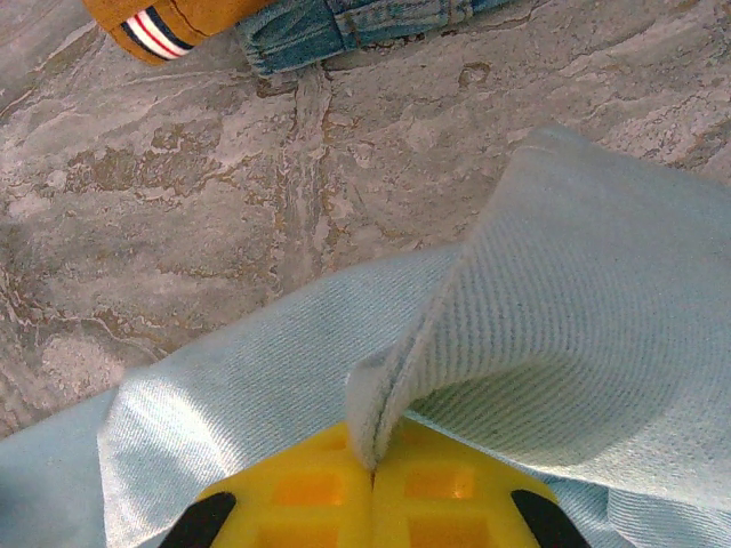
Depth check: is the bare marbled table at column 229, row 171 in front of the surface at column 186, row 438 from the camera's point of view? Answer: no
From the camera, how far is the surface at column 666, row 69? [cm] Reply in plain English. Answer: The surface at column 666, row 69 appears at a camera distance of 17.8 cm.
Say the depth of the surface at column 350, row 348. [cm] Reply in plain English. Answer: The range from the camera to the surface at column 350, row 348 is 14.0 cm.
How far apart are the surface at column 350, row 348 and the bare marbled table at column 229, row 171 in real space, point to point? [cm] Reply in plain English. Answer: distance from the surface at column 350, row 348 to the bare marbled table at column 229, row 171 is roughly 14.9 cm
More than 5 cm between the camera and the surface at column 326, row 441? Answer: yes
